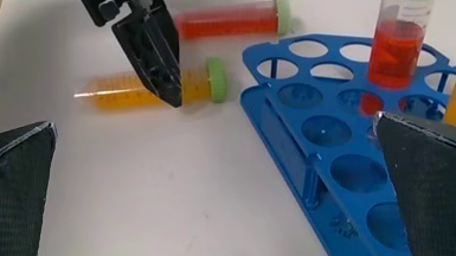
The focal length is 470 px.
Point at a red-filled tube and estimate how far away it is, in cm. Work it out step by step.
Pixel: (229, 18)
Endpoints: (231, 7), (235, 35)
Size in pixels = sqrt((235 - 231)^2 + (35 - 7)^2) = 28 px
Real size: about 2.6 cm
Distance = focal length * real size / size in pixels = 470 * 2.6 / 28 = 43.6 cm
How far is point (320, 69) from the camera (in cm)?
36.2
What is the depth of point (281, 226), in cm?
26.9
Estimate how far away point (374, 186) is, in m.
0.239
